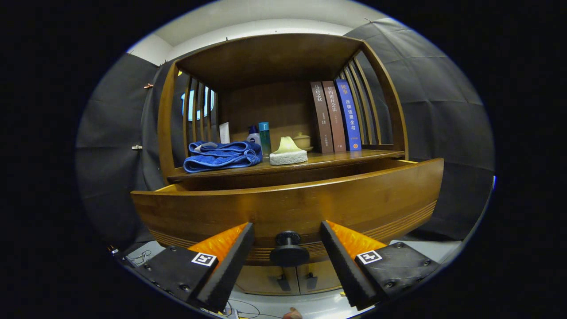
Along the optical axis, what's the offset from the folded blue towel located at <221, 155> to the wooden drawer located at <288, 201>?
Roughly -16.2 cm
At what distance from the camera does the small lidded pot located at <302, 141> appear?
Roughly 47.7 cm
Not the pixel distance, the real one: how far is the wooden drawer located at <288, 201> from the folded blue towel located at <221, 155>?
Roughly 22.6 cm
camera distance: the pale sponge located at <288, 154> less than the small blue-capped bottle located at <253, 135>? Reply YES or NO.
YES
